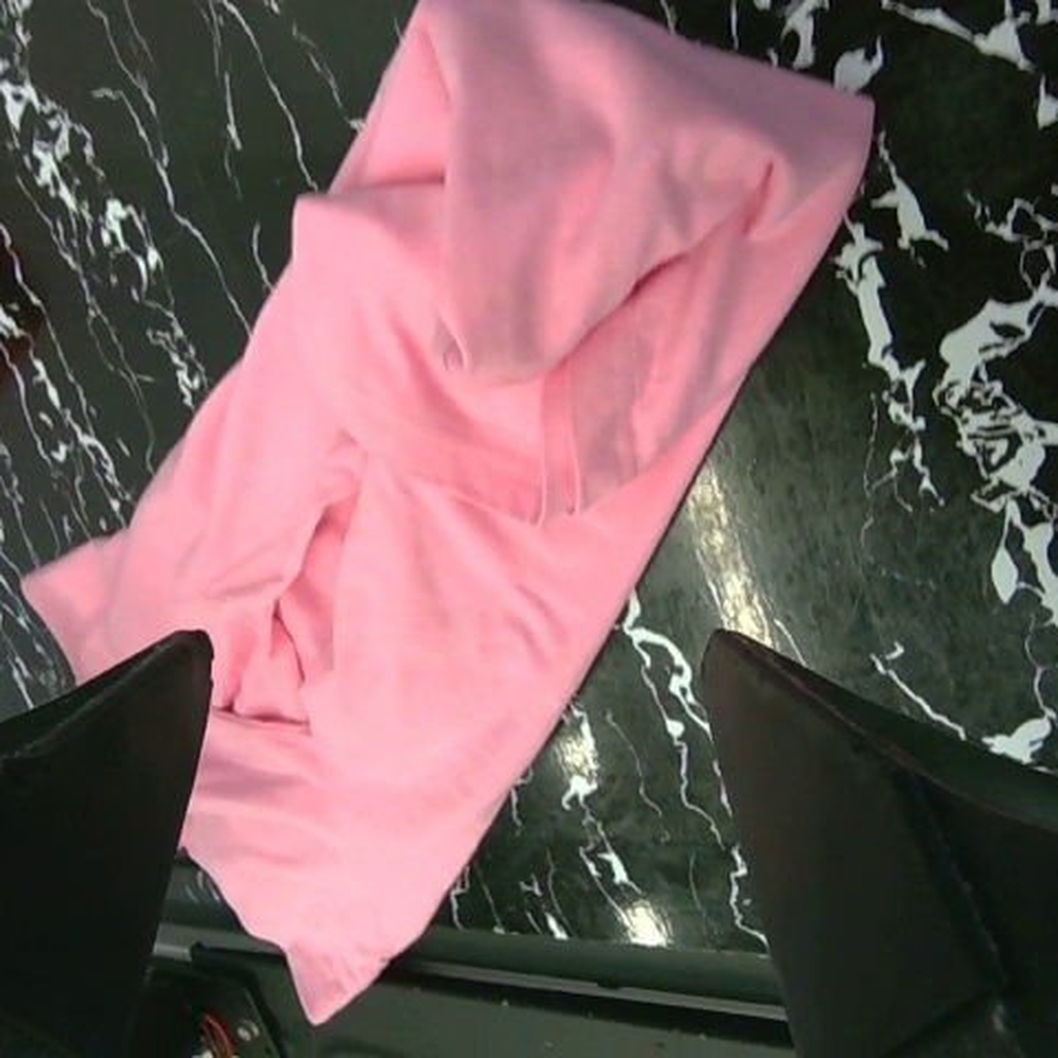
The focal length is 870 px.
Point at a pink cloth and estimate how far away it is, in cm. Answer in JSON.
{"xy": [580, 210], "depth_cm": 23.2}
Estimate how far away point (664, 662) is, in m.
0.32
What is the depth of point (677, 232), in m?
0.23
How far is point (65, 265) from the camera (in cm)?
43.6
